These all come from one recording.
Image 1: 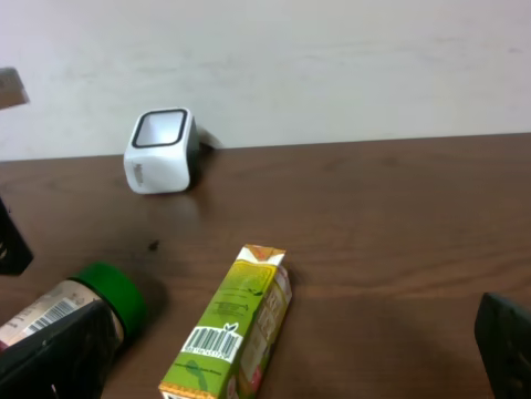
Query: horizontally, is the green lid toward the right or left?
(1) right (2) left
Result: 2
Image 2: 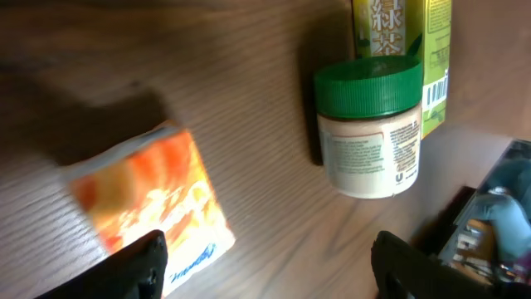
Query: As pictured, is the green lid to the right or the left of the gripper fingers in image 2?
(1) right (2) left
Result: 1
